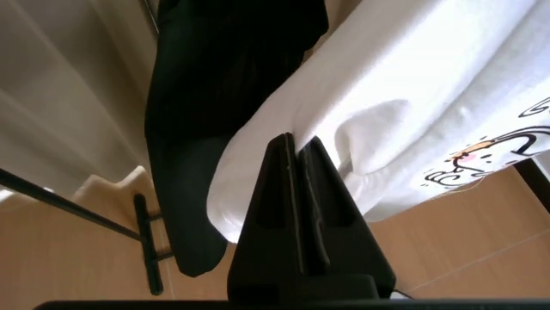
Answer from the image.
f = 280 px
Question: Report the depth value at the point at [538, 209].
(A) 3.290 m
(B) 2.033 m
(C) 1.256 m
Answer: C

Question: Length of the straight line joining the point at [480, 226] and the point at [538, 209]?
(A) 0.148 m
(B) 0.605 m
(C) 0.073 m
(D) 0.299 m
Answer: D

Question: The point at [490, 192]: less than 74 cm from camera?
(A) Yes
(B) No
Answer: B

